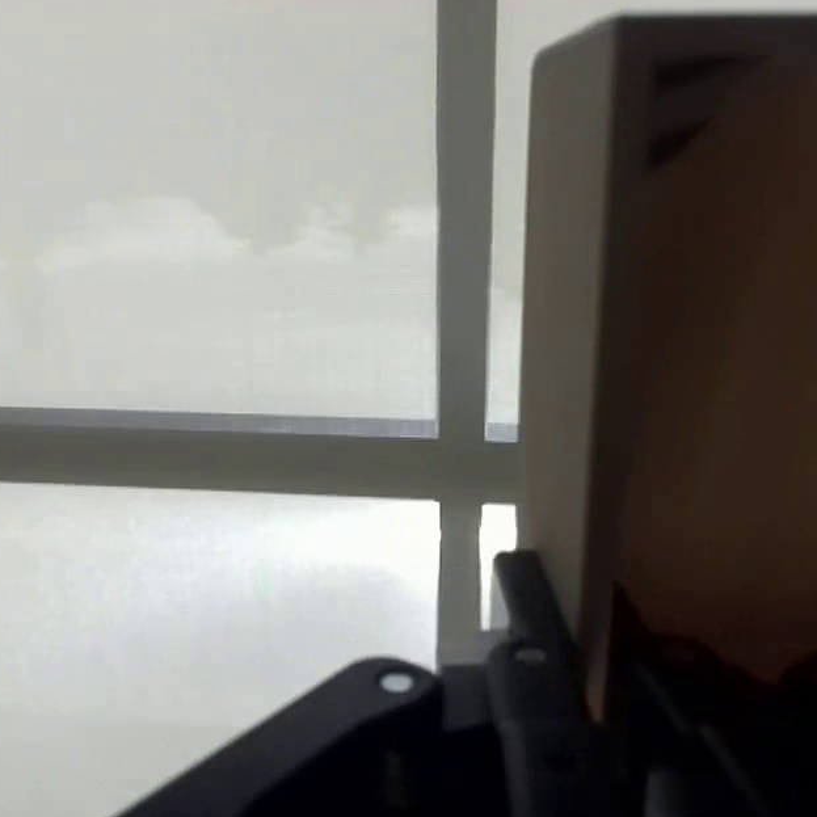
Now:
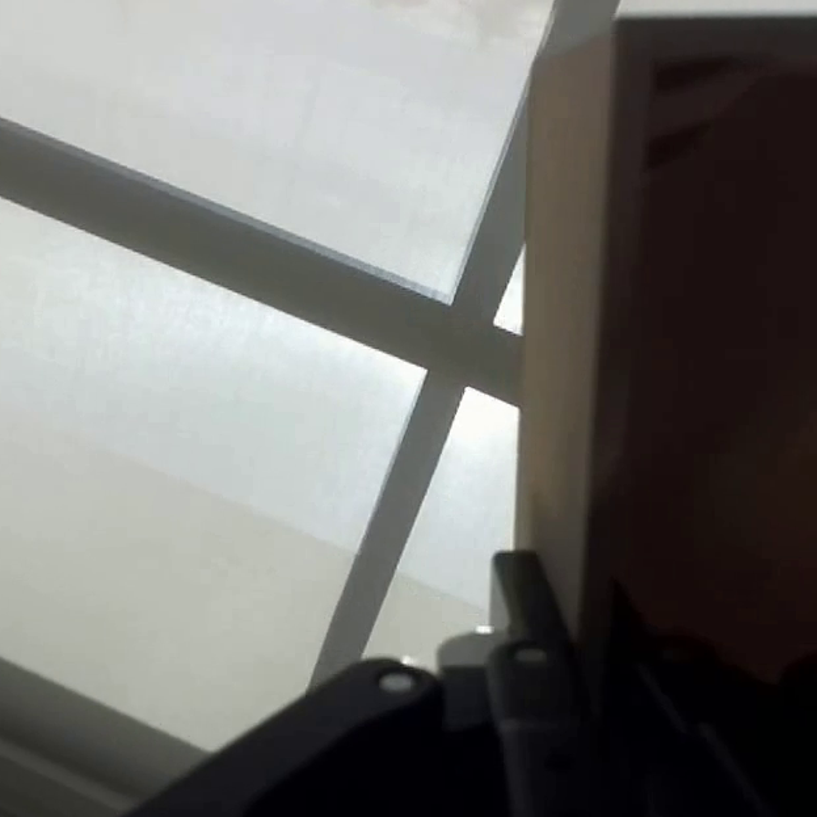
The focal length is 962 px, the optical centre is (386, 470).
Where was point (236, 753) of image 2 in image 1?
on the gripper
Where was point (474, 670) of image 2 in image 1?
on the gripper
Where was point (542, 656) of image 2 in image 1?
on the gripper
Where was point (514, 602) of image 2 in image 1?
on the gripper
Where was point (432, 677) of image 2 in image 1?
on the gripper
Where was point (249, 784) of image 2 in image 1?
on the gripper
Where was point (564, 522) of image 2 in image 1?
on the gripper
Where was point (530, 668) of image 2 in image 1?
on the gripper
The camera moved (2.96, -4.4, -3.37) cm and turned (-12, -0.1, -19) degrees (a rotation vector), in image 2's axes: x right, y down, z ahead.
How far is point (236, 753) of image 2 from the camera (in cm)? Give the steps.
In image 1: it moves with the camera, so can't triangulate
Depth ≈ 10.3 cm
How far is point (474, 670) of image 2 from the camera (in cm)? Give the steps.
In image 1: it moves with the camera, so can't triangulate
Depth ≈ 12.6 cm
